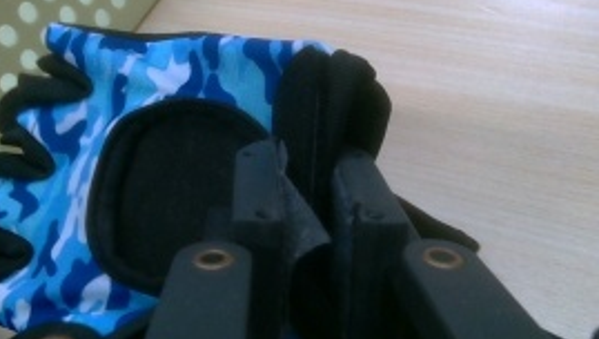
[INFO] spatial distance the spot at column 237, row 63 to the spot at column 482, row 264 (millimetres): 63
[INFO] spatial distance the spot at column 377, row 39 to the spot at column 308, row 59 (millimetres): 123
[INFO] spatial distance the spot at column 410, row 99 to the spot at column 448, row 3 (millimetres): 53
